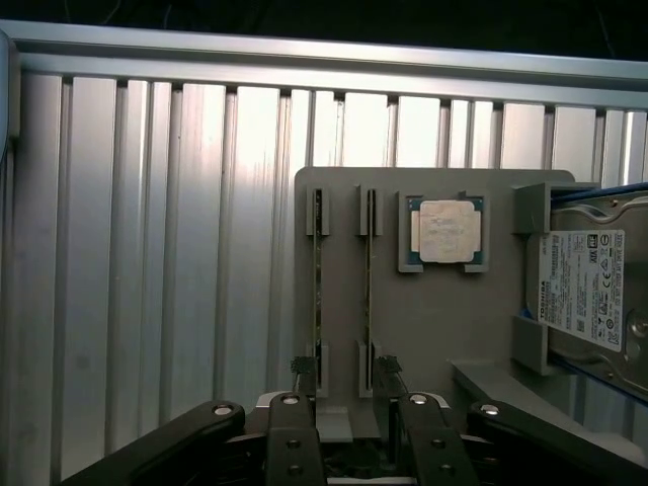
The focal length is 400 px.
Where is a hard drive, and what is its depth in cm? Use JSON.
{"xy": [585, 267], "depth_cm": 22.2}
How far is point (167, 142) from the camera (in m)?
0.291
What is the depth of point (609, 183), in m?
0.301
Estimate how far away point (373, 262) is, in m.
0.288
